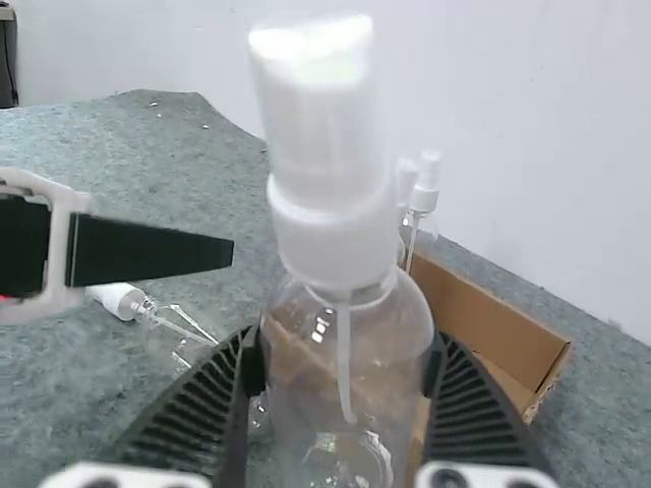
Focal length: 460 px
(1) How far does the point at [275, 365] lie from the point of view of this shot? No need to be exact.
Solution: Close to 11 cm.
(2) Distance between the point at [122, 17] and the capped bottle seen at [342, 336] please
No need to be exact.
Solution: Looks like 82 cm.
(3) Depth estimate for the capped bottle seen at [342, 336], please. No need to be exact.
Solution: The capped bottle seen at [342, 336] sits about 11 cm away.
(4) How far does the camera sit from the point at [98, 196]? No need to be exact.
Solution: It's about 44 cm away.
